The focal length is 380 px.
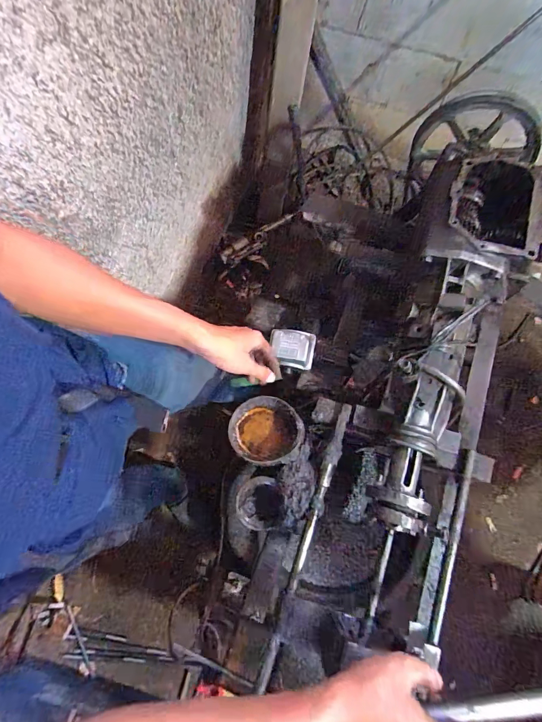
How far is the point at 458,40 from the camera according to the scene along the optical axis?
3.735 ft

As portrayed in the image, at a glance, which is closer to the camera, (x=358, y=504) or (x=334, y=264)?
(x=358, y=504)

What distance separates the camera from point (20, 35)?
0.57 metres

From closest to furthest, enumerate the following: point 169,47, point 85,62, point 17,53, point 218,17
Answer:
1. point 17,53
2. point 85,62
3. point 169,47
4. point 218,17

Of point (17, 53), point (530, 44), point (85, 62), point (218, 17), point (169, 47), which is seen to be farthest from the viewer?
point (530, 44)

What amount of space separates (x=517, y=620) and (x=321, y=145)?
181.5 centimetres

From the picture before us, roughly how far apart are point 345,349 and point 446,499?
323 mm

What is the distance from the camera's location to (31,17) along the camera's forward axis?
1.895ft

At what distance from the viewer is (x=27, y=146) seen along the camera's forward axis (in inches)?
25.74

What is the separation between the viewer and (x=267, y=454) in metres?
0.66

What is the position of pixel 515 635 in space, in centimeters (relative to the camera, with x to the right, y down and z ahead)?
(69.7, 78.5, 108.6)

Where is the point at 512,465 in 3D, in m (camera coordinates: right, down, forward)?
(0.802, 0.346, 1.263)

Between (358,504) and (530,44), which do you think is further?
(530,44)

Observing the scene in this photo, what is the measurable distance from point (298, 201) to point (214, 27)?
1.932 ft

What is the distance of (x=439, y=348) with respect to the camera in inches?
22.29

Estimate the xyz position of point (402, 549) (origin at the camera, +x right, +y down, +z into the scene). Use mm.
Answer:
(346, 497, 1002)

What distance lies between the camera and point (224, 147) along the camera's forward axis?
4.196 ft

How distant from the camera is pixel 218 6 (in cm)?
96.5

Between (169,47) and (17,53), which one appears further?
(169,47)

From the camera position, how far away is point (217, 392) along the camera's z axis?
2.816 ft

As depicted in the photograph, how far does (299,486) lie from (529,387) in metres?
1.11

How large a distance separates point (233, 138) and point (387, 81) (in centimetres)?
57.1

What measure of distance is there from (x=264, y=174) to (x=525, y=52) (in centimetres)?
84.5
